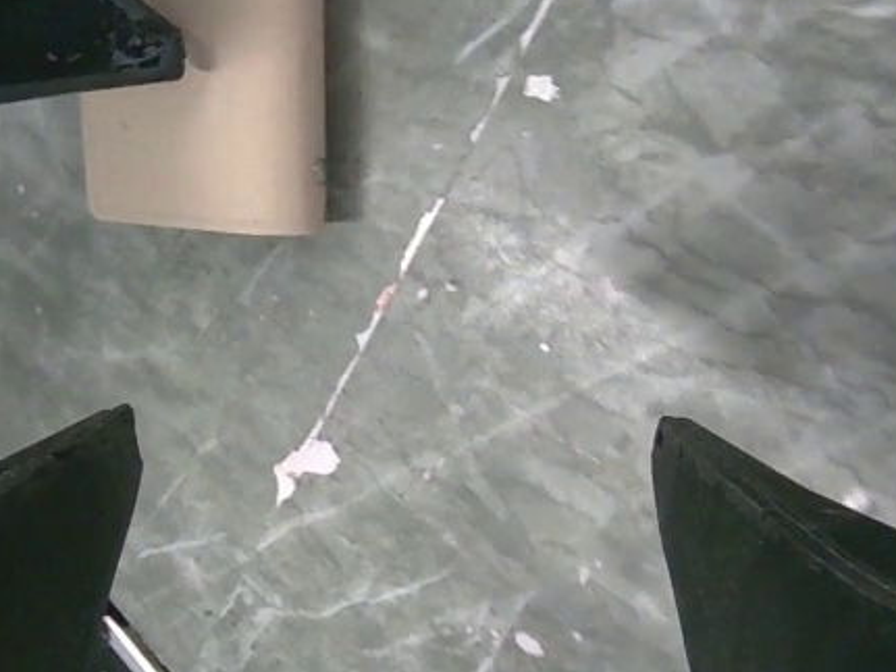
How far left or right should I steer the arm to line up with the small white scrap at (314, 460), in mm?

28 millimetres left

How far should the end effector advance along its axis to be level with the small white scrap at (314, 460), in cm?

approximately 6.0 centimetres

